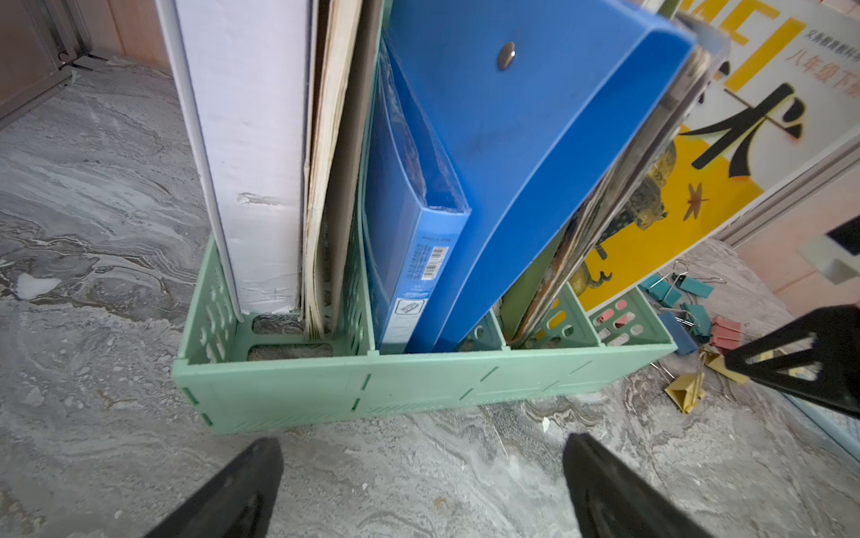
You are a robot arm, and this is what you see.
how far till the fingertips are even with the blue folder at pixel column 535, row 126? 0.038 m
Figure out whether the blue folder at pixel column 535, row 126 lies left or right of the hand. Right
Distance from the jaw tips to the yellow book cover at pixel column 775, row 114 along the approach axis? 0.139 m
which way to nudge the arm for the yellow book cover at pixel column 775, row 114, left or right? Right
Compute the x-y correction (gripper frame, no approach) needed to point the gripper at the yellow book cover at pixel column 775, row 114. Right: 0.211 m / up: 0.087 m
